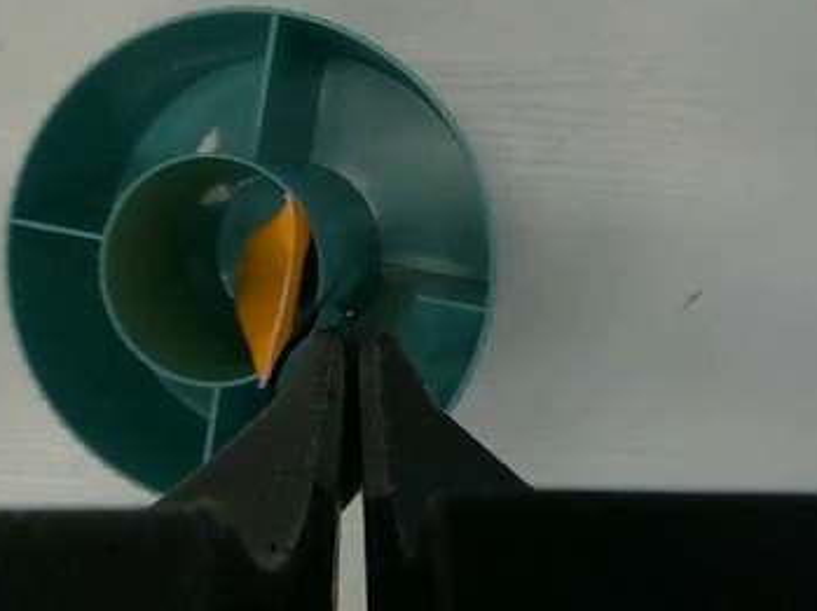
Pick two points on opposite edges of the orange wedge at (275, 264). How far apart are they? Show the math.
Real size ≈ 4.6 cm
Edges: (253, 368), (290, 197)
Size in the image = √((290 - 253)² + (368 - 197)²) = 175 px
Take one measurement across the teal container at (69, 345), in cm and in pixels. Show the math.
Real size ≈ 16.0 cm
Edges: (9, 302), (477, 166)
Size in the image = √((477 - 9)² + (302 - 166)²) = 487 px
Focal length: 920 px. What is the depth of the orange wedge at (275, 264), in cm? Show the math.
Depth = focal length × real size / size in the image = 920 × 4.6 / 175 = 24.2 cm
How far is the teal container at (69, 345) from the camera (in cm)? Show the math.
Depth = focal length × real size / size in the image = 920 × 16.0 / 487 = 30.2 cm
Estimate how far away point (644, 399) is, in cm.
33.8
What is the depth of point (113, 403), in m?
0.299
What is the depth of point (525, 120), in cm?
34.4
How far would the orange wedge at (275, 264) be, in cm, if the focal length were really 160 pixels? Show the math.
Depth = focal length × real size / size in the image = 160 × 4.6 / 175 = 4.2 cm
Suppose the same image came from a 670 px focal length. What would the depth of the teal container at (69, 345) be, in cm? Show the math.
Depth = focal length × real size / size in the image = 670 × 16.0 / 487 = 22.0 cm
